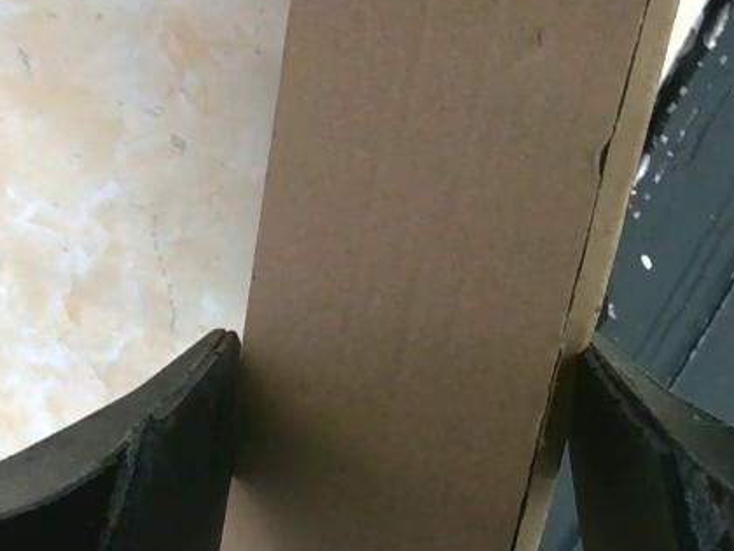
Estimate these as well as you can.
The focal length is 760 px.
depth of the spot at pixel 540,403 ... 4 inches
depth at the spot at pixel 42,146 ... 12 inches
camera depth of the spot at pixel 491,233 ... 4 inches
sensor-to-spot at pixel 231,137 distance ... 12 inches
